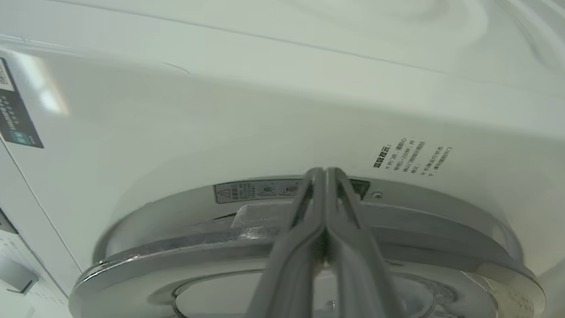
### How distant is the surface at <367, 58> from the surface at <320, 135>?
About 5.1 cm apart.

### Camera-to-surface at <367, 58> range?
Depth: 18.0 cm.

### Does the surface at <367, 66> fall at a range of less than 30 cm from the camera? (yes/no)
Yes

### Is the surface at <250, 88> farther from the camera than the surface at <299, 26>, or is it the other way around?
It would be the surface at <299, 26>.

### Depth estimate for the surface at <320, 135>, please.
About 17.4 cm.

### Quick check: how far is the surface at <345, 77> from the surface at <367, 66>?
1.8 cm

